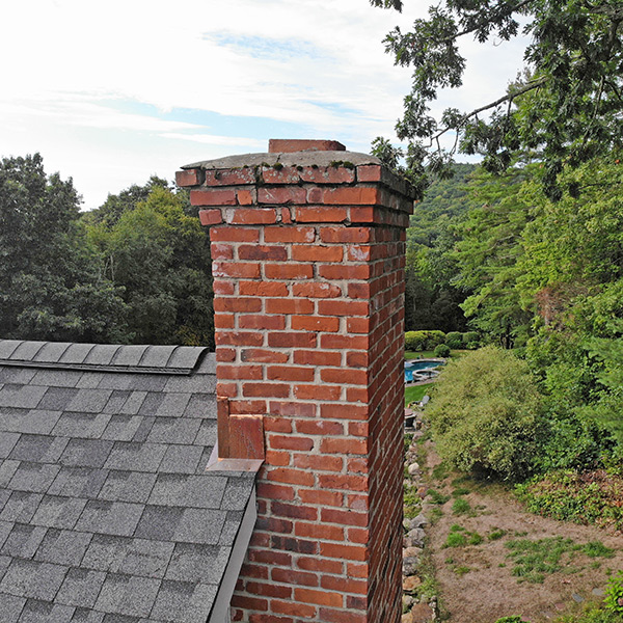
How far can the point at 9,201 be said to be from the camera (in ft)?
66.6

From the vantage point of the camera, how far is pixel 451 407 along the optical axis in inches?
593

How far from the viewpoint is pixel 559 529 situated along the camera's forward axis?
10.2m

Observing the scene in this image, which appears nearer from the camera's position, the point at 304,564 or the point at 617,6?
the point at 304,564

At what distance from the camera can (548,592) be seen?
8258mm

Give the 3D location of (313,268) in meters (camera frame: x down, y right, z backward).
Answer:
(-0.18, 0.01, -2.03)

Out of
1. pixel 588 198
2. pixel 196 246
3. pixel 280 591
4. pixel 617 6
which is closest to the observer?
pixel 280 591

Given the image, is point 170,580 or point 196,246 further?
point 196,246

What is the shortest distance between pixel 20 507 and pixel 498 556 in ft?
32.3

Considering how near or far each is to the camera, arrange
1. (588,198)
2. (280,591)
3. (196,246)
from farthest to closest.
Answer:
(196,246), (588,198), (280,591)

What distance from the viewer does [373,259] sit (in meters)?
2.05

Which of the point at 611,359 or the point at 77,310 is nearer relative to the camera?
the point at 611,359

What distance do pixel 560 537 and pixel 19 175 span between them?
75.5ft

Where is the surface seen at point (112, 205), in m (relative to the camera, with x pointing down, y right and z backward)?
(-8.48, -15.85, -39.12)

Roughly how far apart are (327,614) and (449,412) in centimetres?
1339

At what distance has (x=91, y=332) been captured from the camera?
23172 mm

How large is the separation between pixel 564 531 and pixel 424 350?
980 inches

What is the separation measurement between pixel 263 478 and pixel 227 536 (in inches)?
11.9

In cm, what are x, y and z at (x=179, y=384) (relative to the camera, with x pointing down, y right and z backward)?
(43, -78, -289)

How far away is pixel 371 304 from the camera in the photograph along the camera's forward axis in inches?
80.4

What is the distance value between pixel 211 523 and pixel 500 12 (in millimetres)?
8525

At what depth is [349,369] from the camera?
2037 millimetres

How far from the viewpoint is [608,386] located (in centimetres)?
1166
